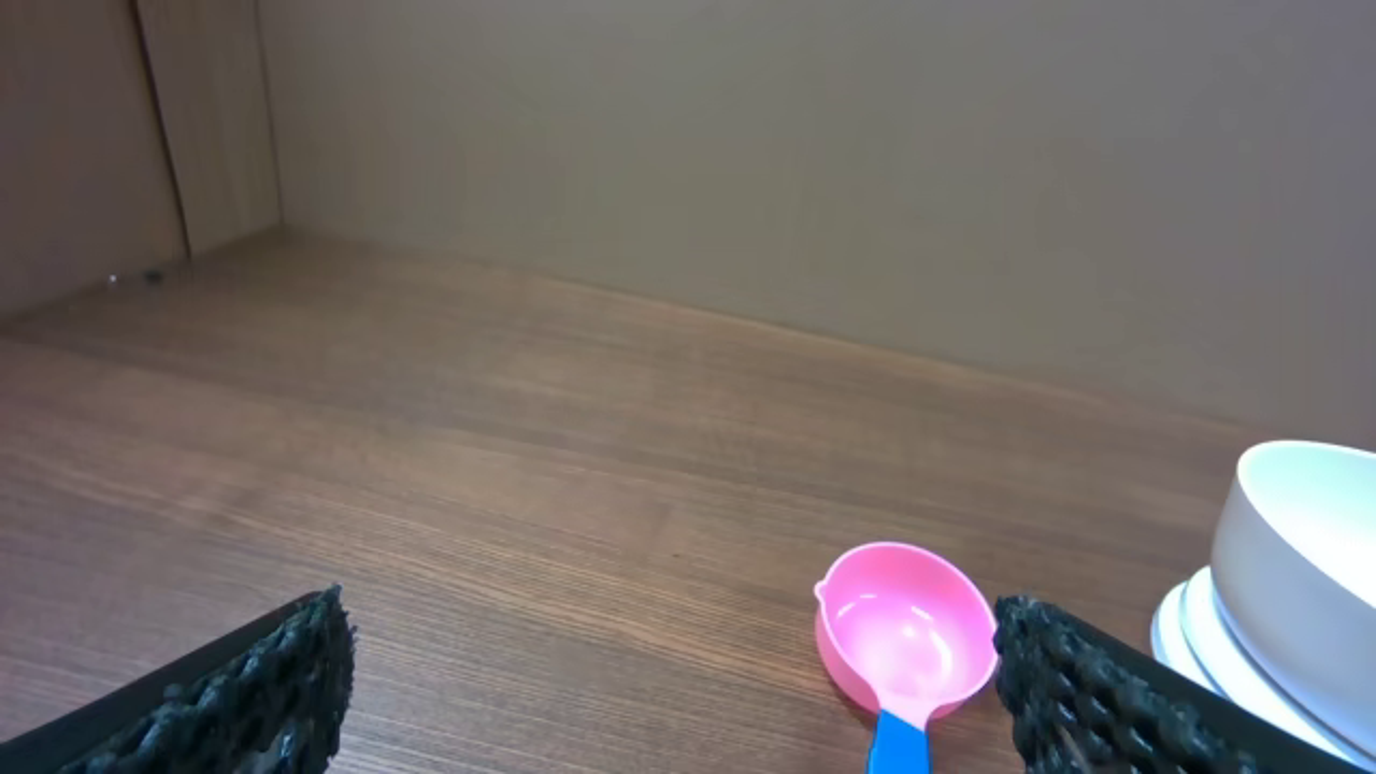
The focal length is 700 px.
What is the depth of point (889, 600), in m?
0.322
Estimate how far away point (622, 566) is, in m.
0.341
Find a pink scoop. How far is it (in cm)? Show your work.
Position in the image: (906, 615)
Endpoints: (867, 545), (941, 714)
Size in pixels = √((941 - 867)² + (714 - 545)²) = 184 px
Actual size ≈ 7.7 cm
Distance from the camera = focal length × actual size / size in pixels = 700 × 7.7 / 184 = 29.3 cm
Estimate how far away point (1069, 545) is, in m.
0.406
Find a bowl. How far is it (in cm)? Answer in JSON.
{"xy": [1316, 476], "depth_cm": 33.2}
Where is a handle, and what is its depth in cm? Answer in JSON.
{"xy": [899, 740], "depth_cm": 24.8}
